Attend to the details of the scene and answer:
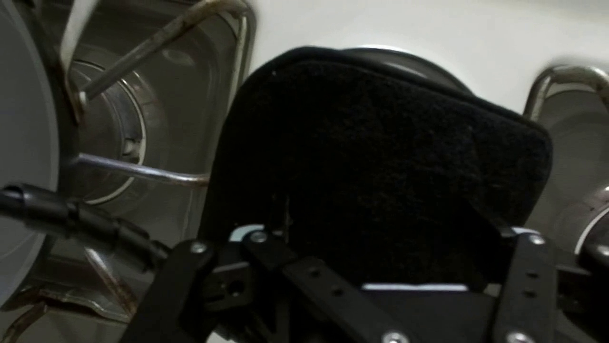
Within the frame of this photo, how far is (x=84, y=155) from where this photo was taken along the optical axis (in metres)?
0.192

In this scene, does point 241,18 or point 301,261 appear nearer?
point 301,261

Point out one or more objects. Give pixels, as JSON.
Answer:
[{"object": "glass lid", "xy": [408, 64]}]

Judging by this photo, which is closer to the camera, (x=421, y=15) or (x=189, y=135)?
(x=421, y=15)

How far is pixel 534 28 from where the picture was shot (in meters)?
0.202

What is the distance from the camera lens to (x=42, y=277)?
0.247 m

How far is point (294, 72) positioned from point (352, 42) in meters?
0.085

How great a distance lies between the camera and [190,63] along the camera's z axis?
229 mm

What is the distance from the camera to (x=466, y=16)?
203 mm

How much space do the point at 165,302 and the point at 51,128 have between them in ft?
0.335

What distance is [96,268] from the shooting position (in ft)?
0.646

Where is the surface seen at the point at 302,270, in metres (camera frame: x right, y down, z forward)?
(-0.001, 0.026, 0.093)

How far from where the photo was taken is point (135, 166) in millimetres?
190

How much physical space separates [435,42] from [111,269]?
23.0 centimetres

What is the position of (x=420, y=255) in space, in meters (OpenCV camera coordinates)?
(0.053, 0.039, 0.164)

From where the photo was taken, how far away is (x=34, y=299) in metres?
0.232

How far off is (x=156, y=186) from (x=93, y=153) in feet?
0.146
